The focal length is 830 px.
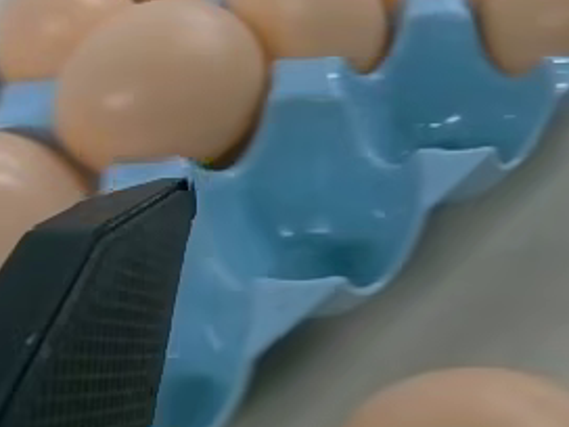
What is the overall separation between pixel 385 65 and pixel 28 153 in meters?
0.083

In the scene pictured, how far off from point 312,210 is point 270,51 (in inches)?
1.57

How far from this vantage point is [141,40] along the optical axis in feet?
0.582

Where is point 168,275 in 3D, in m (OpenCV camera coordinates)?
(-0.013, 0.007, 0.097)

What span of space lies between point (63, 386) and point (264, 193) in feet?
0.384

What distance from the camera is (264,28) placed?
194mm

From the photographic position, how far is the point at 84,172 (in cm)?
18.3

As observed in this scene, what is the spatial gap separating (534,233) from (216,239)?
8.1 centimetres

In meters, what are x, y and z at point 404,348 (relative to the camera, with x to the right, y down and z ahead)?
(0.027, 0.030, 0.186)

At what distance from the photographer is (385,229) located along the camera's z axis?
0.579 ft

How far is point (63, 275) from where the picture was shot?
0.074 meters

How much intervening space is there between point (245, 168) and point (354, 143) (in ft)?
0.080

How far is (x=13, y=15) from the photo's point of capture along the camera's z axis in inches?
8.24

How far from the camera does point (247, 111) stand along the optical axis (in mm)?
185

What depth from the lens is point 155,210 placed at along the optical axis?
0.302ft

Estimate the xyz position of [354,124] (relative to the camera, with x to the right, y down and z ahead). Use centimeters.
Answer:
(1.6, -2.0, 18.4)

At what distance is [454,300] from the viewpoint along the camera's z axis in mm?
193

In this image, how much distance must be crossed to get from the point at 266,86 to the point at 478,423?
0.320 feet
